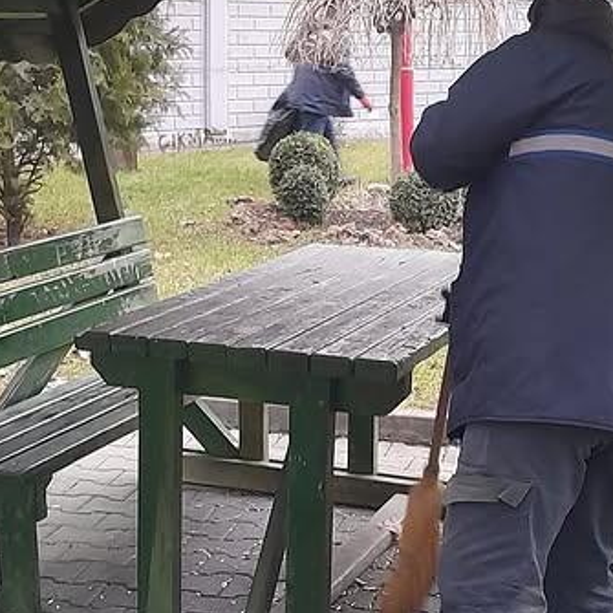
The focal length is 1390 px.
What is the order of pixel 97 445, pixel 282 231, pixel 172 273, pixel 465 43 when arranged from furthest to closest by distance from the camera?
pixel 465 43 > pixel 282 231 > pixel 172 273 > pixel 97 445

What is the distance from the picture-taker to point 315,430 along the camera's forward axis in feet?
11.3

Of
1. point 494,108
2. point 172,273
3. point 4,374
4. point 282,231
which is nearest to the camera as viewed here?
point 494,108

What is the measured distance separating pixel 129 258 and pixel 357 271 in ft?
2.82

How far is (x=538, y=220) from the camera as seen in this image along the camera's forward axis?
269 centimetres

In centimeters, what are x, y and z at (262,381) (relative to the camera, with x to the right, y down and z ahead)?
(-11, 19, 350)

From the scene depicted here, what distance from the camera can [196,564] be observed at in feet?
15.0

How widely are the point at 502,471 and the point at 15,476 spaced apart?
148cm

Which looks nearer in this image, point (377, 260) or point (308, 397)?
point (308, 397)

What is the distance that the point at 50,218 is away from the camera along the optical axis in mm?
11486

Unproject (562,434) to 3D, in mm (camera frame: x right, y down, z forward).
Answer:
(505, 253, 2723)

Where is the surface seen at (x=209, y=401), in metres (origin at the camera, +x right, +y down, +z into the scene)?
(-0.40, 0.39, 5.73)

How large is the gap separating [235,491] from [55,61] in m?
1.73

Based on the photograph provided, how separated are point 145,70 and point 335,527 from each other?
649cm

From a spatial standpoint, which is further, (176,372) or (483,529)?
(176,372)

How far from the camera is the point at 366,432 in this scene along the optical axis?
5.10m

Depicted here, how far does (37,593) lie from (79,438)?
464mm

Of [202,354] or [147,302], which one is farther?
[147,302]

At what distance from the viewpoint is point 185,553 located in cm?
467

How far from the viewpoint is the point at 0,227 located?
35.7 feet

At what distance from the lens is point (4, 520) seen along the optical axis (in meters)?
3.76

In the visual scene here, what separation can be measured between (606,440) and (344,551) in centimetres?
176

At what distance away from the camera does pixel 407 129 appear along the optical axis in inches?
485
